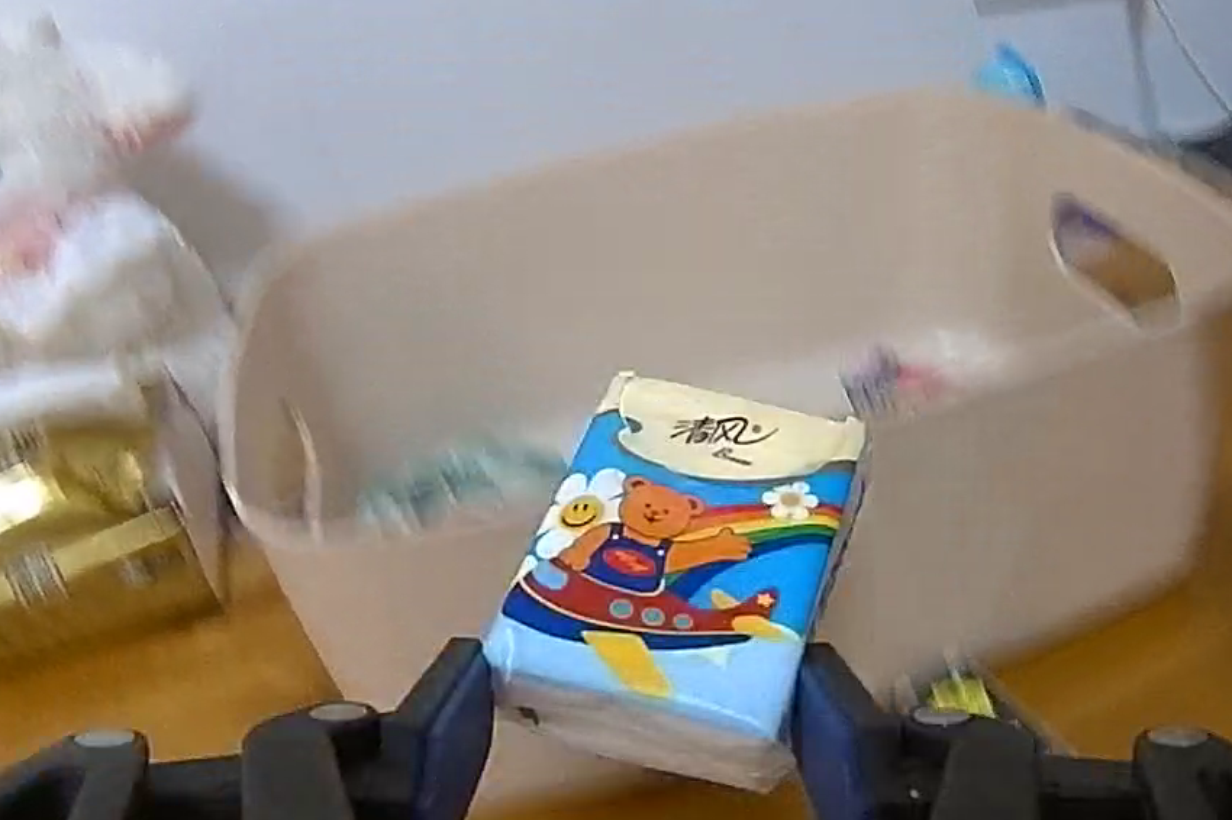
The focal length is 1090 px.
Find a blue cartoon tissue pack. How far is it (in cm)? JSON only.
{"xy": [680, 578], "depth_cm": 15.6}
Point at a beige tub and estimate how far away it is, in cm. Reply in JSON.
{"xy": [1006, 506], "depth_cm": 26.8}
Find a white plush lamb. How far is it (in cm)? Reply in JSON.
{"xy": [42, 202], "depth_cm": 41.9}
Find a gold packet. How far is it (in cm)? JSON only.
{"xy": [42, 564], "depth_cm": 36.5}
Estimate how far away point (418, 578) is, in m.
0.234
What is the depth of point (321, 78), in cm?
54.9
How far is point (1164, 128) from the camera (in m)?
0.783
